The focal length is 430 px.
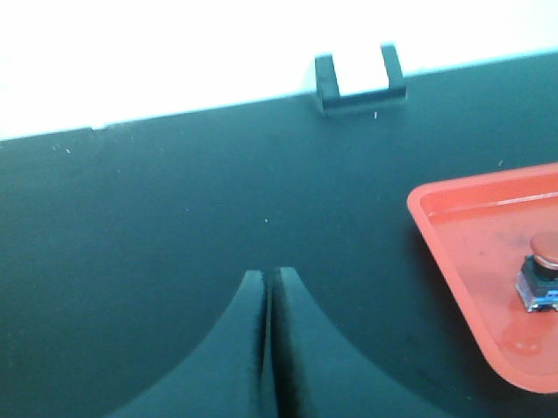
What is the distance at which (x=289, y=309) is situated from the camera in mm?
93

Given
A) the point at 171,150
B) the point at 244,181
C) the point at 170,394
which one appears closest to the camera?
the point at 170,394

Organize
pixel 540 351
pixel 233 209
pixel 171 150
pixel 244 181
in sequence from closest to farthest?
pixel 540 351 < pixel 233 209 < pixel 244 181 < pixel 171 150

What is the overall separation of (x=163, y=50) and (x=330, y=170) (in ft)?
1.255

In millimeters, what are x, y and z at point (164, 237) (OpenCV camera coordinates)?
(-150, 37, 570)

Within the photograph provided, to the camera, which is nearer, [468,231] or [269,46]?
[468,231]

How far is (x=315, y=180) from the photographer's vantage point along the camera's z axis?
620 mm

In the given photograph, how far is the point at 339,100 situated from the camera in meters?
0.753

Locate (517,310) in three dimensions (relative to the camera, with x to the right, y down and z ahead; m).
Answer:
(0.223, 0.095, 0.420)

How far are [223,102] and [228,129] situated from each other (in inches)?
3.74

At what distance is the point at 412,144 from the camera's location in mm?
658

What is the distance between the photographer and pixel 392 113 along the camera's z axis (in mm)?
732

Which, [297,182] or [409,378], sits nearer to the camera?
[409,378]

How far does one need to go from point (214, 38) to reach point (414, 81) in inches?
14.75

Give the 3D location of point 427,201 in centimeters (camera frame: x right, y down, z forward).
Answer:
(17.7, -0.9, 52.3)

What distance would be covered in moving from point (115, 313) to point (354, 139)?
0.427 m

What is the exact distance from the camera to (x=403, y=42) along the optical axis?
2.594 feet

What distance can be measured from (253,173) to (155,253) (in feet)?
0.625

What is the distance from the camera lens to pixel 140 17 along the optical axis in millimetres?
722

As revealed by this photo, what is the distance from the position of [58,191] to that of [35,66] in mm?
251

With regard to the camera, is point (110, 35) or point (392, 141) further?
point (110, 35)

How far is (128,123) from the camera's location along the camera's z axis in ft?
2.709

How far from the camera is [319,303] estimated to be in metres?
0.458
